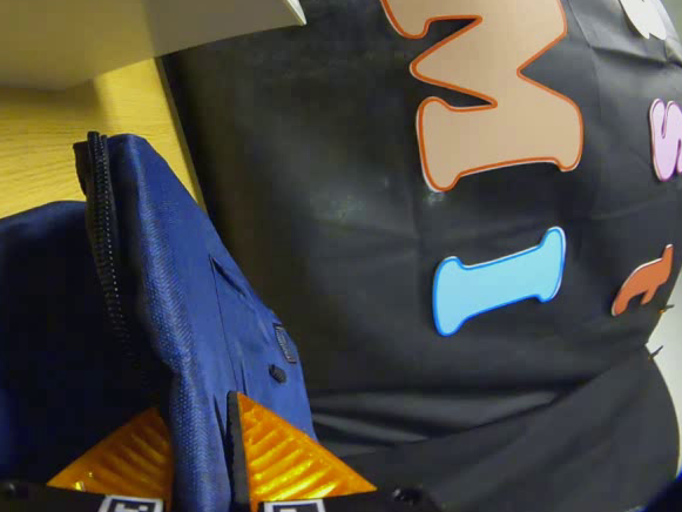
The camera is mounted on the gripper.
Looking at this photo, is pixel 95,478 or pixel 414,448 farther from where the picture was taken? pixel 414,448
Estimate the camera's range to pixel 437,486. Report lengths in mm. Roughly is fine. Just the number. 724
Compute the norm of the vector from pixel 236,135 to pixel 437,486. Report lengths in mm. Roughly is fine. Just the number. 933
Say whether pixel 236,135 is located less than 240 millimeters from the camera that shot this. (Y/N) N.
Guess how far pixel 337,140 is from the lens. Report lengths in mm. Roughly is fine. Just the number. 524
